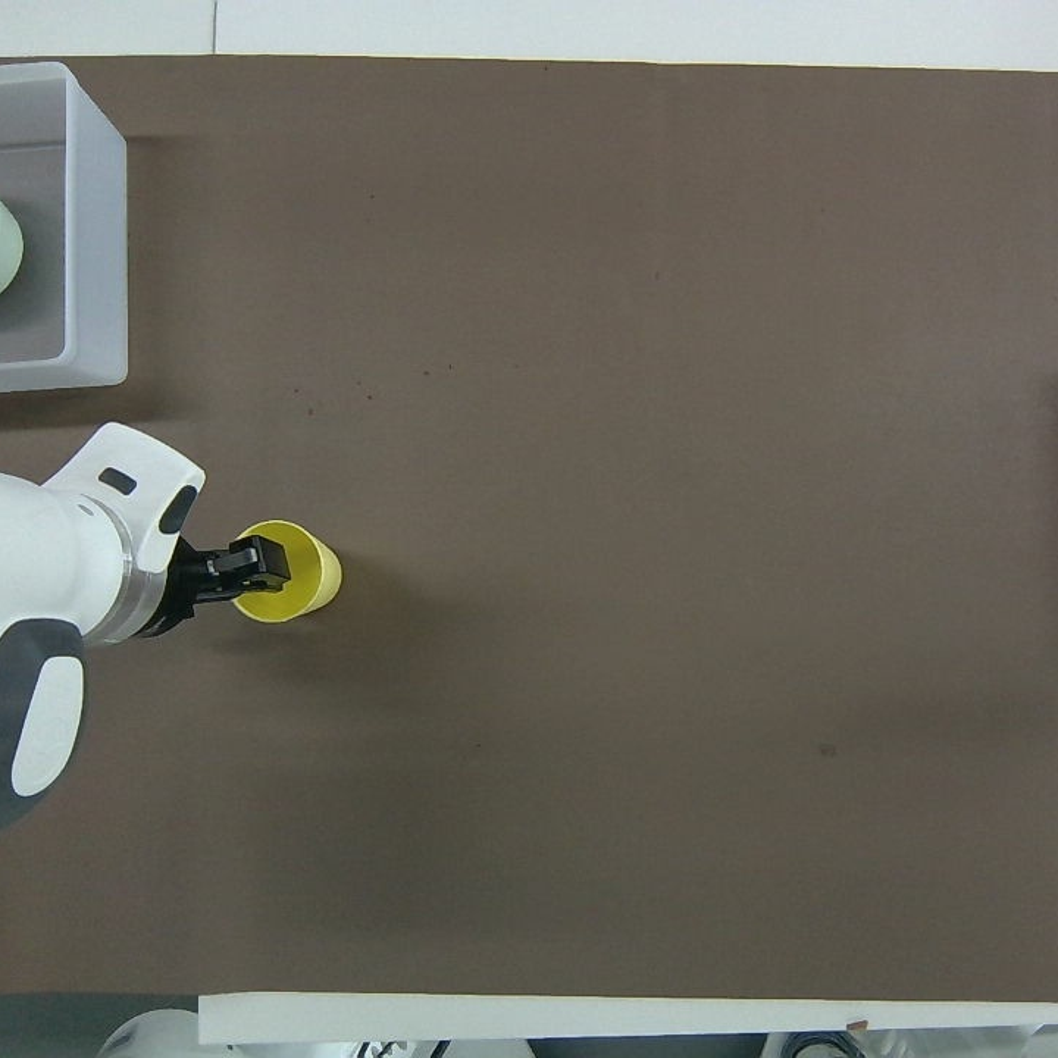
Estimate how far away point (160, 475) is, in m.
0.583
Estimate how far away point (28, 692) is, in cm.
47.5
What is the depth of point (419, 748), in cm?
84.0
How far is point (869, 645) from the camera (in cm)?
84.2
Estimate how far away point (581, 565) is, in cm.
84.7
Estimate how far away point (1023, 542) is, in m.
0.851
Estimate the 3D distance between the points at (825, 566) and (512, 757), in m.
0.308
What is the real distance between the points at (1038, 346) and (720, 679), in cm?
39.9
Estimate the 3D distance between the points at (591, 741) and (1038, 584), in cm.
40.1
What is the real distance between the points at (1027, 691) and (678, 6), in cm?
67.1
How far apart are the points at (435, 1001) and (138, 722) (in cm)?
33.6
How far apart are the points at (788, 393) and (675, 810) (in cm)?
36.7
